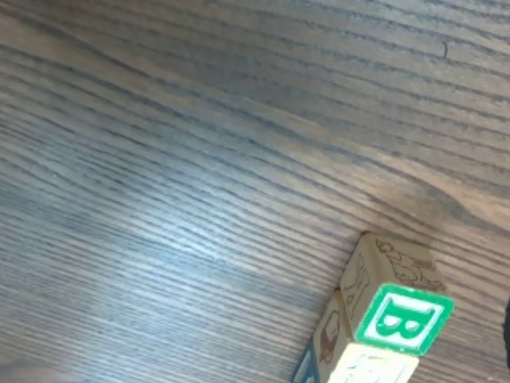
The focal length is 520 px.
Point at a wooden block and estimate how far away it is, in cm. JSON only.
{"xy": [392, 283], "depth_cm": 18.5}
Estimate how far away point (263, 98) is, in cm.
18.9
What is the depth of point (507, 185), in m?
0.20
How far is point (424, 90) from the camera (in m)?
0.19
